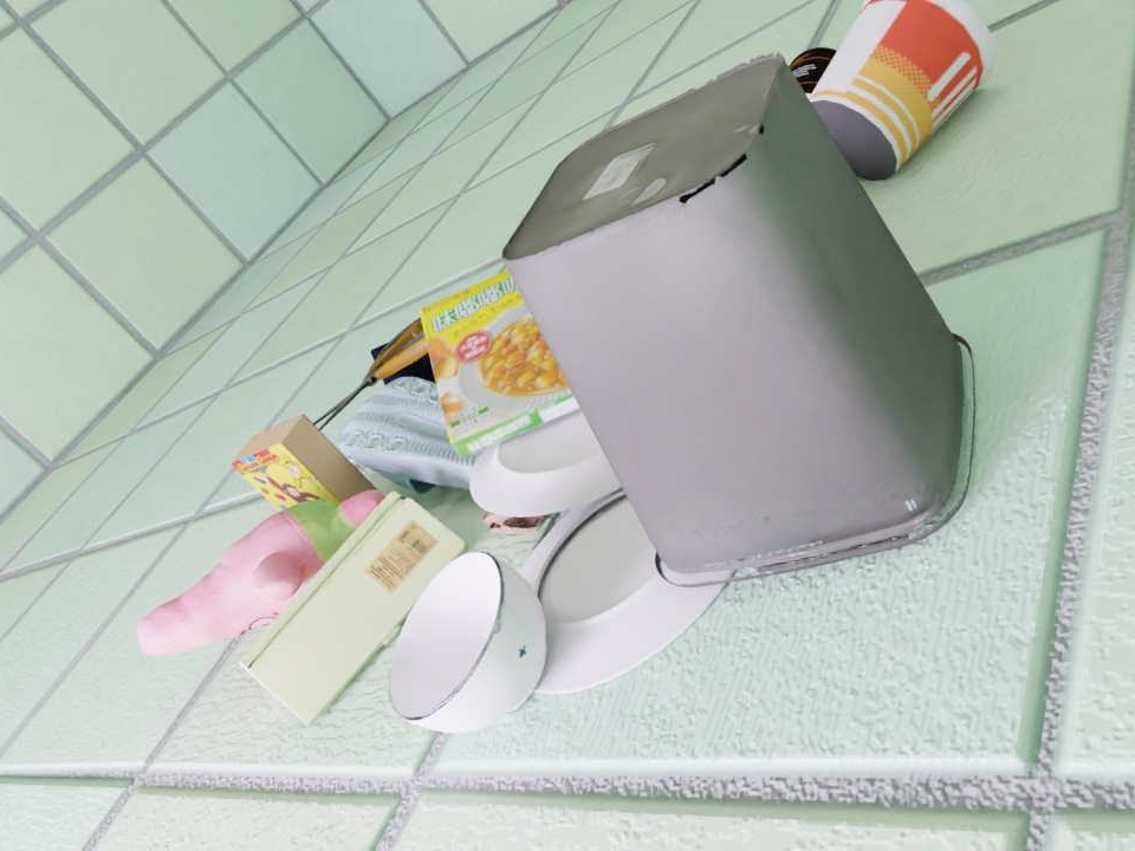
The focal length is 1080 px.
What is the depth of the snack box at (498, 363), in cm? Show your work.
Edges: (455, 292), (517, 434)
True size ≈ 13.0 cm
Size in pixels = √((517 - 455)² + (434 - 292)²) = 155 px
Depth = focal length · true size / size in pixels = 1080 · 13.0 / 155 = 90.6 cm
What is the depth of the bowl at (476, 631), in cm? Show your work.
Edges: (468, 551), (468, 732)
True size ≈ 11.4 cm
Size in pixels = 732 - 551 = 181 px
Depth = focal length · true size / size in pixels = 1080 · 11.4 / 181 = 68.0 cm
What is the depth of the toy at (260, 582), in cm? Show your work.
Edges: (165, 656), (368, 490)
True size ≈ 22.8 cm
Size in pixels = √((368 - 165)² + (656 - 490)²) = 262 px
Depth = focal length · true size / size in pixels = 1080 · 22.8 / 262 = 94.0 cm
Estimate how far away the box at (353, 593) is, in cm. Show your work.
Edges: (435, 516), (271, 694)
True size ≈ 19.8 cm
Size in pixels = √((435 - 271)² + (694 - 516)²) = 242 px
Depth = focal length · true size / size in pixels = 1080 · 19.8 / 242 = 88.4 cm
